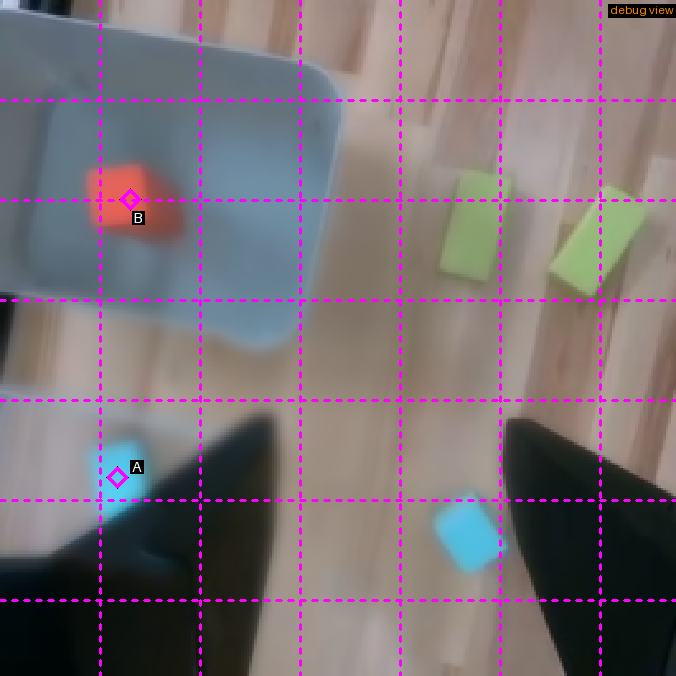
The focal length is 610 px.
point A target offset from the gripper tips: Left: 148 millimetres, down: 138 millimetres, forward: 207 millimetres
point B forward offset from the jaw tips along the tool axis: 215 millimetres
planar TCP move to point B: Left: 123 millimetres, up: 19 millimetres
